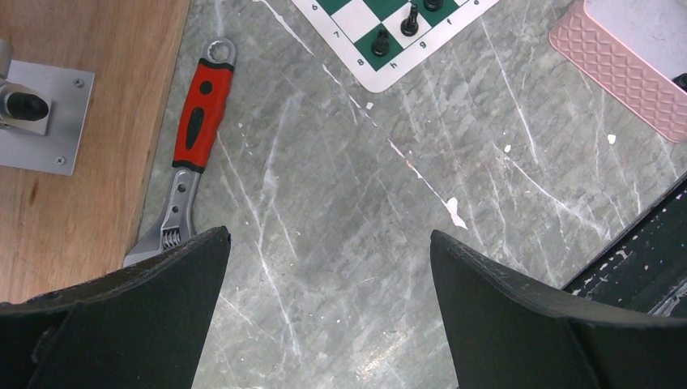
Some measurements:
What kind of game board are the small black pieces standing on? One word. Chessboard
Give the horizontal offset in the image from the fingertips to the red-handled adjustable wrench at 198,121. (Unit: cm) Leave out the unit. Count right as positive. -13.0
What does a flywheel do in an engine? Stores rotational energy and smooths out rotation
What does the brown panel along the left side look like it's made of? Wood or wood-look board
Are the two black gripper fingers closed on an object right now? No, the fingers are apart with nothing between them.
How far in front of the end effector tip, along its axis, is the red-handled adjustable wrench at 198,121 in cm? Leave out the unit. 17.8
